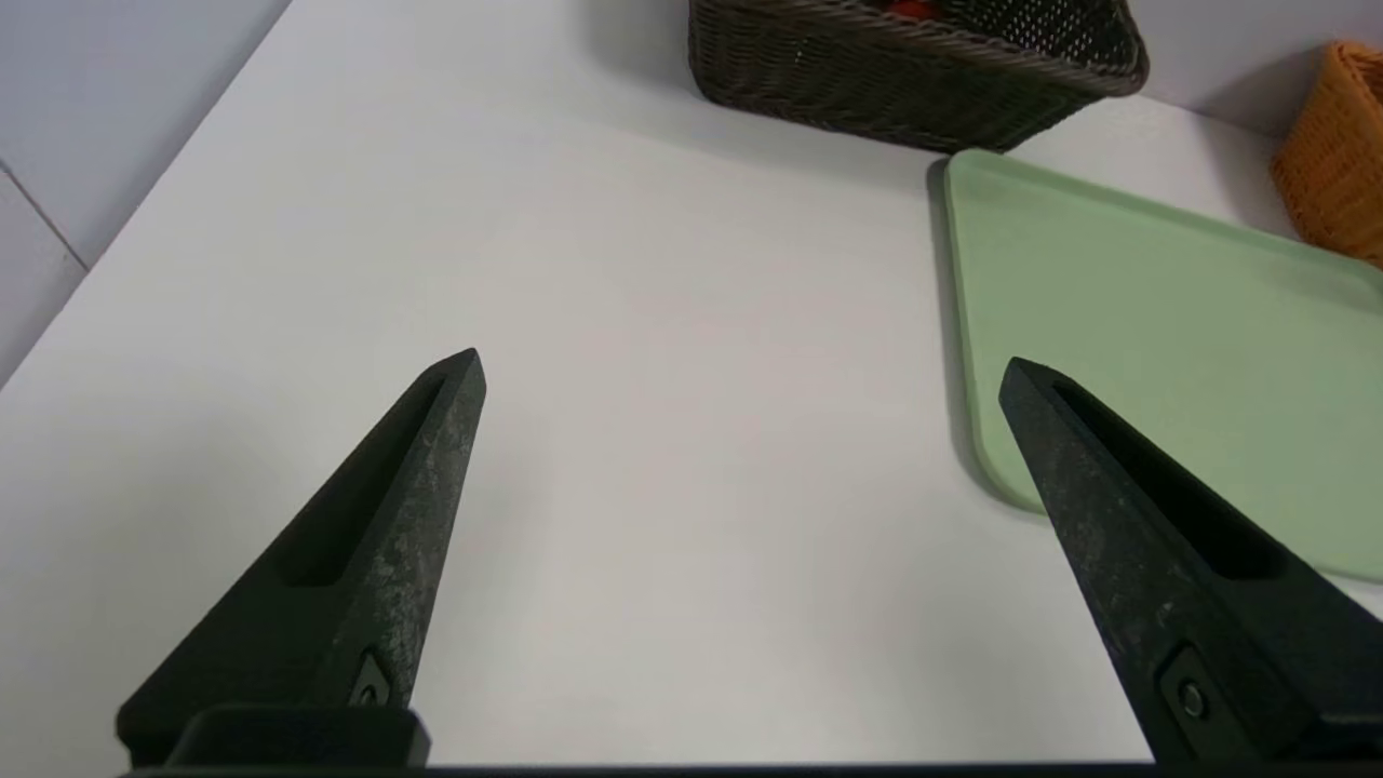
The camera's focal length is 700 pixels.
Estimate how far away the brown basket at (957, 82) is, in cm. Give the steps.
Physical span: about 26.9 cm
Opposite edges: (694, 76), (1145, 76)
Span in pixels = 1145 - 694 = 451 px
Distance from the camera = focal length * physical span / span in pixels = 700 * 26.9 / 451 = 41.8 cm
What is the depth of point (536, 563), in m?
0.28
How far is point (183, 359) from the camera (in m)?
0.29
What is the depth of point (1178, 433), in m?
0.40
